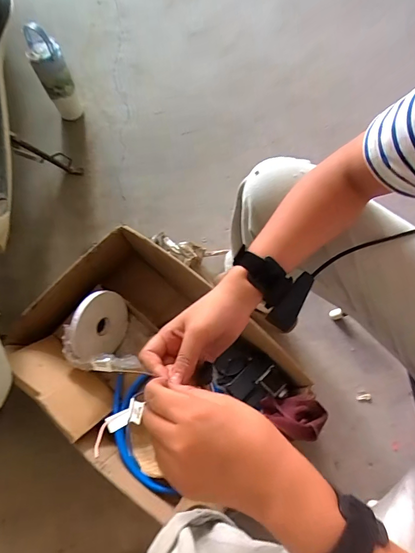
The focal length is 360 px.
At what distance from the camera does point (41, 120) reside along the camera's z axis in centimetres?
116.4

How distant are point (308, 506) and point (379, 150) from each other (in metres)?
0.313

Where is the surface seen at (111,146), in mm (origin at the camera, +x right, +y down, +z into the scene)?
(-320, -433, 1193)

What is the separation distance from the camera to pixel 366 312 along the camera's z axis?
19.10 inches

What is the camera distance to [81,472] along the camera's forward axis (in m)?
0.817

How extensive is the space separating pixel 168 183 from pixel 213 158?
16.2cm

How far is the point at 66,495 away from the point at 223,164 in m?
0.969

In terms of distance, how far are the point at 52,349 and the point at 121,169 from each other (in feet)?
1.866

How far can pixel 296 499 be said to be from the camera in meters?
0.242

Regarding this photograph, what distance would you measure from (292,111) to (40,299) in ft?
3.065

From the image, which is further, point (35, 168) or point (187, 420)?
point (35, 168)

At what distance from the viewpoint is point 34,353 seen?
765mm

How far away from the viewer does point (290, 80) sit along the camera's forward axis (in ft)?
3.961

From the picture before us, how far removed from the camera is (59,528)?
78.3 centimetres

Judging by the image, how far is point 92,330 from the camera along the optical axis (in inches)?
31.31

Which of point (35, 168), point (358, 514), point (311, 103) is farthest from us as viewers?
point (311, 103)

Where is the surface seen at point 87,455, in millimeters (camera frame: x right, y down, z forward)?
(-229, 343, 687)

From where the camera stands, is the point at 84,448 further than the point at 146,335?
No

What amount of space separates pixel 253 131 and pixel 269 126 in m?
0.059

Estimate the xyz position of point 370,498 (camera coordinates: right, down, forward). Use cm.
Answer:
(36.3, 49.5, 80.0)

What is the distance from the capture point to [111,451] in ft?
2.403

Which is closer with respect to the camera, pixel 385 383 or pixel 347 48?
pixel 385 383

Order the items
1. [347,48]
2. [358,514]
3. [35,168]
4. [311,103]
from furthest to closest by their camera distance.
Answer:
[347,48] > [311,103] > [35,168] > [358,514]
